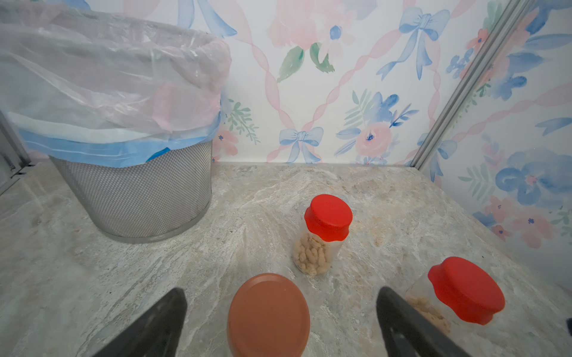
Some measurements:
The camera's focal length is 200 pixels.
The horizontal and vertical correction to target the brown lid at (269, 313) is 1.3 centimeters to the left and 11.2 centimeters down.
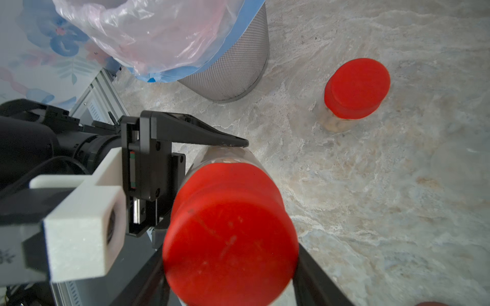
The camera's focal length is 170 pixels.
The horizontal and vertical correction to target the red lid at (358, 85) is 15.9 centimeters to the right and 6.2 centimeters up.
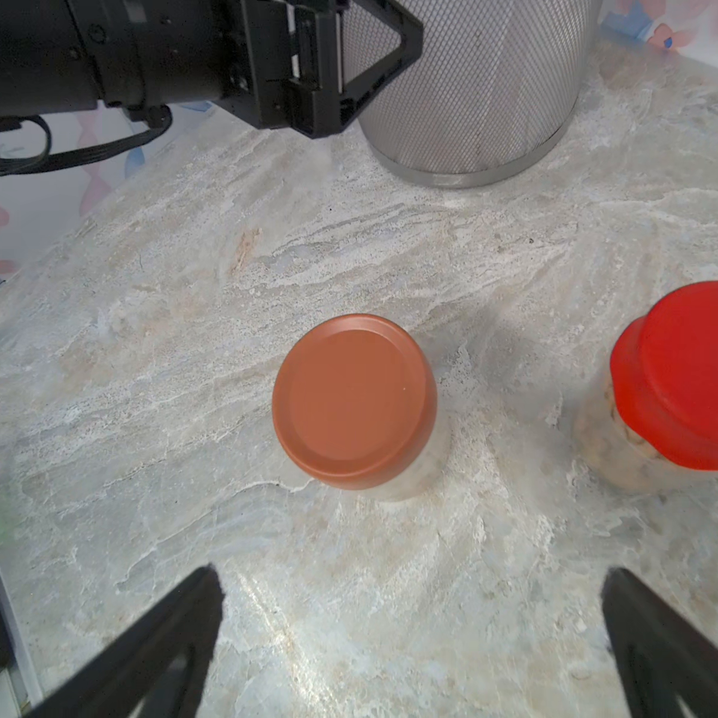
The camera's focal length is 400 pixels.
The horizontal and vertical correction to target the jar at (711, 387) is 11.2 centimeters to the right and 1.0 centimeters up.
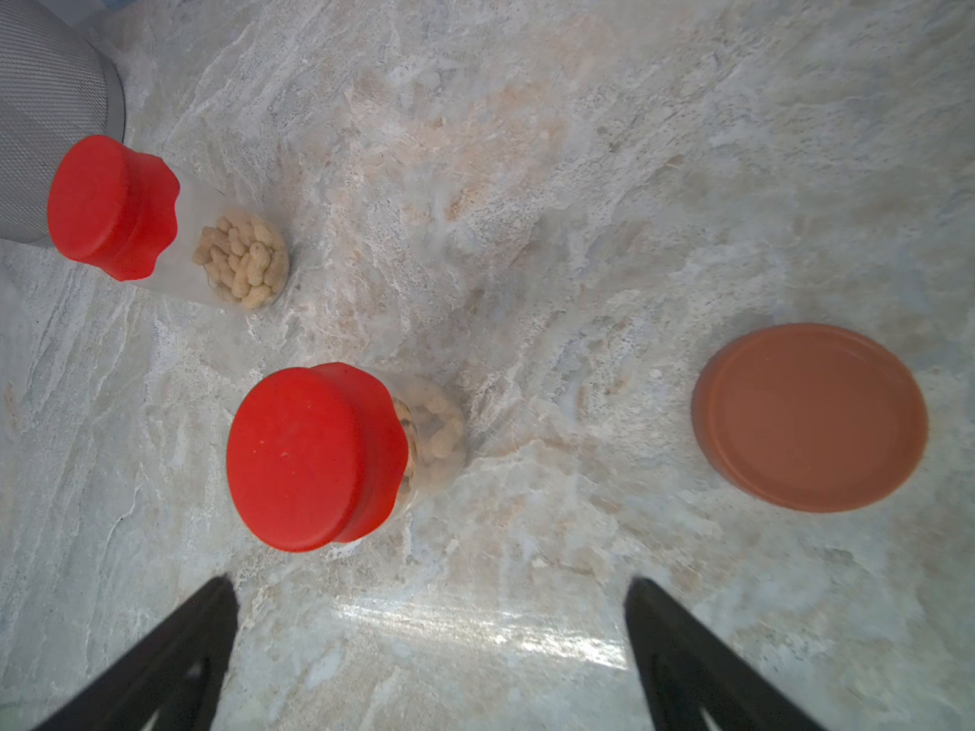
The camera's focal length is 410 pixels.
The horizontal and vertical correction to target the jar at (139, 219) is 16.0 centimeters to the left and 5.5 centimeters up.
